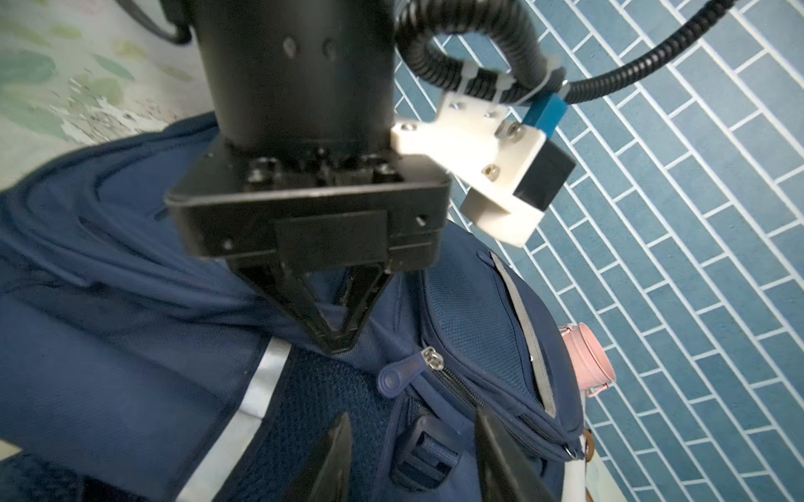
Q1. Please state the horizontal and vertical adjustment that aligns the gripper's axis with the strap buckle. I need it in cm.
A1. 1.1 cm right, then 5.8 cm down

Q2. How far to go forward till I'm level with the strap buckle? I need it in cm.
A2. About 2.3 cm

